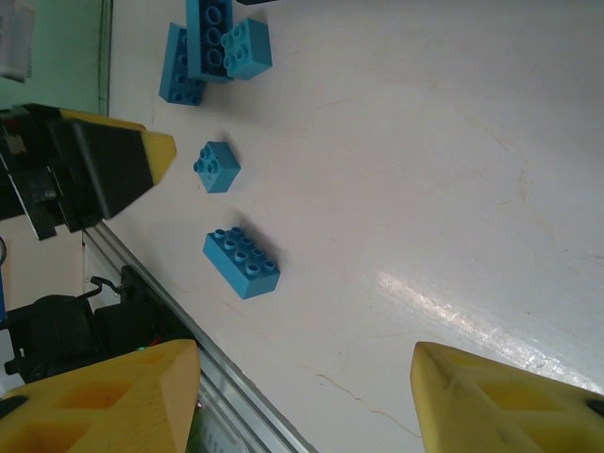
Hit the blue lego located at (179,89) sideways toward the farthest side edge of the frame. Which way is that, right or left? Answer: right
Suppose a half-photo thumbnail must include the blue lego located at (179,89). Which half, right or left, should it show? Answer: left
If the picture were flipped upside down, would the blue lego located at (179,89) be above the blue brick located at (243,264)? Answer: no
